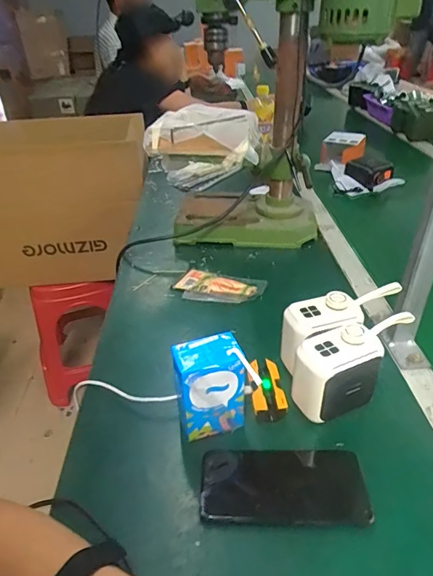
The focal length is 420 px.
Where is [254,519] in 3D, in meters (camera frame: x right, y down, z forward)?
(0.035, 0.210, 0.382)

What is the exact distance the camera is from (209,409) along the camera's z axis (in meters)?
0.436

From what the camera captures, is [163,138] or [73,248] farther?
[73,248]

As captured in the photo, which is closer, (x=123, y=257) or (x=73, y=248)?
(x=123, y=257)

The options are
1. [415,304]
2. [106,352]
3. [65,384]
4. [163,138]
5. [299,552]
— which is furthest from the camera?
[65,384]

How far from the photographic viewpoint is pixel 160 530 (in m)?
0.384

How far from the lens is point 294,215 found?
0.860m

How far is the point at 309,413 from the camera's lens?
0.460 metres

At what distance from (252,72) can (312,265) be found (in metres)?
2.025

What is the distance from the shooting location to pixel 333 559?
355mm

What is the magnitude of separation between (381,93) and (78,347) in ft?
5.622

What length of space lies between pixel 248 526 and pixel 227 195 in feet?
2.376

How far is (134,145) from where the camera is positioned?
107.2 centimetres

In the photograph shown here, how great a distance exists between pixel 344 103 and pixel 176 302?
169.2 cm

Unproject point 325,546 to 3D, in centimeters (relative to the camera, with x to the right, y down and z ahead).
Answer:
(9.4, 22.4, 36.3)

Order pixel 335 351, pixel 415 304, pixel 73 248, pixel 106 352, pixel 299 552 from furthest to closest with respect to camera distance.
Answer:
1. pixel 73 248
2. pixel 106 352
3. pixel 415 304
4. pixel 335 351
5. pixel 299 552

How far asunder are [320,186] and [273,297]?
1.897ft

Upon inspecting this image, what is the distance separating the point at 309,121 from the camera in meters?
2.071

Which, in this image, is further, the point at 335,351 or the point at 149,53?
the point at 149,53

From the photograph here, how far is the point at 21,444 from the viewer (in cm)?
143.2

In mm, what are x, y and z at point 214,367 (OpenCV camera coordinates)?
(-2, 78, 410)

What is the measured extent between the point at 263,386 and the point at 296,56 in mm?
522

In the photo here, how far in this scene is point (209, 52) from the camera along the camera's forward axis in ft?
2.400
